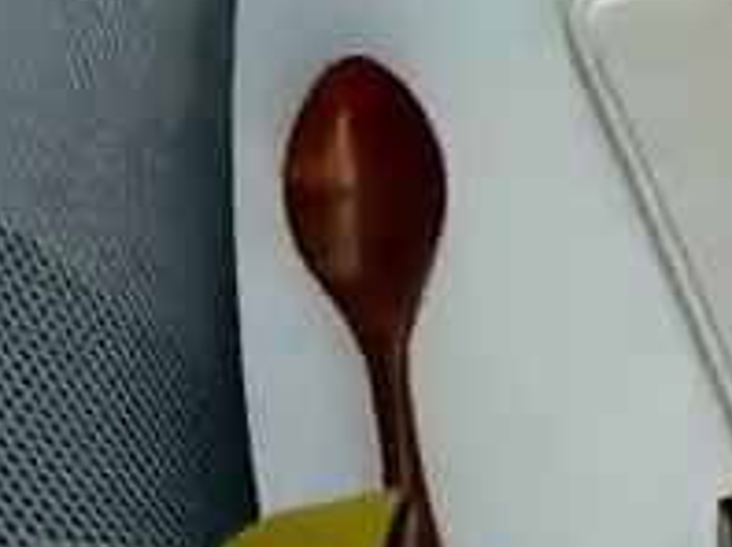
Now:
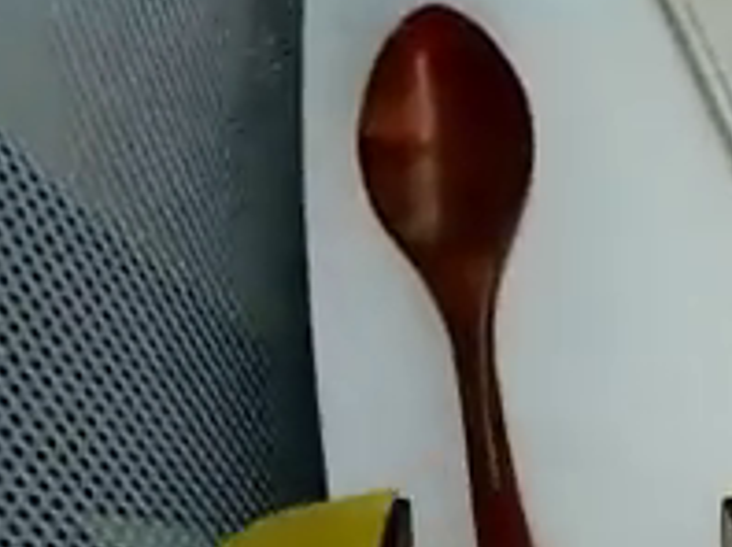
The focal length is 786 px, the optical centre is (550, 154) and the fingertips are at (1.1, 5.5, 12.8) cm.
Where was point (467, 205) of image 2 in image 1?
[384, 249]
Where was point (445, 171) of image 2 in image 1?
[364, 217]
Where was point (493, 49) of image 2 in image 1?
[410, 99]
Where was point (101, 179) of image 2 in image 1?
[39, 204]
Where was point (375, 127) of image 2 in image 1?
[299, 173]
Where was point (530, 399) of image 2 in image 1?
[443, 432]
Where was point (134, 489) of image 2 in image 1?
[82, 514]
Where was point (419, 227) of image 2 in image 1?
[340, 269]
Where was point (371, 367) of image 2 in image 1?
[296, 400]
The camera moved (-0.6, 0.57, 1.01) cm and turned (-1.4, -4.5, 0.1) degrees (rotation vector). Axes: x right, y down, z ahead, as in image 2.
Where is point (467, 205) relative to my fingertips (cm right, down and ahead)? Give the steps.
Same point in image 1: (384, 249)
Lens distortion: too large to triangulate
Depth ≈ 17.0 cm
Right of the camera = (x − centre x) × depth ÷ focal length = (467 − 550) × 17.0 ÷ 786 = -1.8 cm
Down from the camera = (y − centre y) × depth ÷ focal length = (205 − 154) × 17.0 ÷ 786 = 1.1 cm
From the fingertips = (right, down, depth) − fingertips = (-1.8, 1.1, 17.0) − (1.1, 5.5, 12.8) = (-2.9, -4.4, 4.2) cm
Between the fingers? no
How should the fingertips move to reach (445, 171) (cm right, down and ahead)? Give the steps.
Same point in image 1: (364, 217)
Lens distortion: too large to triangulate
Depth ≈ 17.2 cm
Right of the camera = (x − centre x) × depth ÷ focal length = (445 − 550) × 17.2 ÷ 786 = -2.3 cm
Down from the camera = (y − centre y) × depth ÷ focal length = (171 − 154) × 17.2 ÷ 786 = 0.4 cm
From the fingertips = (right, down, depth) − fingertips = (-2.3, 0.4, 17.2) − (1.1, 5.5, 12.8) = (-3.4, -5.1, 4.4) cm
Between the fingers? no
